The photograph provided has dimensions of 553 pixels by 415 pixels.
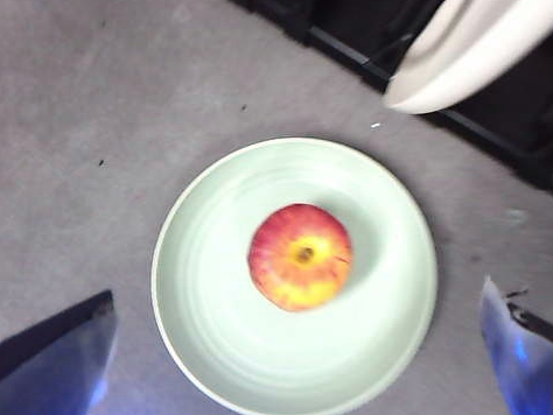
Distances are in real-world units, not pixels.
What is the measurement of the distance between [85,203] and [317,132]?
0.628ft

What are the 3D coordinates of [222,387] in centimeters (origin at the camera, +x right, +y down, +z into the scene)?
(-3.7, 12.3, 36.2)

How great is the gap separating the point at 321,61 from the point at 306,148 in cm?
8.6

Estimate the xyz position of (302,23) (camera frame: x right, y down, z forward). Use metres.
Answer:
(0.021, -0.143, 0.409)

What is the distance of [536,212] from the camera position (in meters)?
0.38

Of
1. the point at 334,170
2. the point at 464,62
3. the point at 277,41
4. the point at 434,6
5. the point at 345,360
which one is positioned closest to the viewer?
the point at 464,62

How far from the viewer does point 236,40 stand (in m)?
0.44

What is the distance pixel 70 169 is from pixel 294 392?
0.25 meters

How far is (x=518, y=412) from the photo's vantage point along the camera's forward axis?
11.0 cm

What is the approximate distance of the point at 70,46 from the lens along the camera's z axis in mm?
456

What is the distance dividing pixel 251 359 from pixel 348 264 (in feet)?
0.35

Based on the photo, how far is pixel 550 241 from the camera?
1.242 feet

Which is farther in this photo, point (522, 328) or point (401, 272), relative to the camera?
point (401, 272)

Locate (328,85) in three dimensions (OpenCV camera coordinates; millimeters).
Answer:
(42, -99, 425)

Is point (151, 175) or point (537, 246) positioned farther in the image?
point (151, 175)

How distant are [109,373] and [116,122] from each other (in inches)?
7.69

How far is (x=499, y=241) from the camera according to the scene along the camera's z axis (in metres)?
0.38

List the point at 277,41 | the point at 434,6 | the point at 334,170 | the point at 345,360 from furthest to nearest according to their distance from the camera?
1. the point at 277,41
2. the point at 334,170
3. the point at 345,360
4. the point at 434,6

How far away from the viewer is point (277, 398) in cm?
36.2

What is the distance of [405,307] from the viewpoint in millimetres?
368

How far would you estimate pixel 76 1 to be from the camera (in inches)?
18.32

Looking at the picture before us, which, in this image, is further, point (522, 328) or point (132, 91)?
point (132, 91)

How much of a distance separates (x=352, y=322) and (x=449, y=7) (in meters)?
0.22
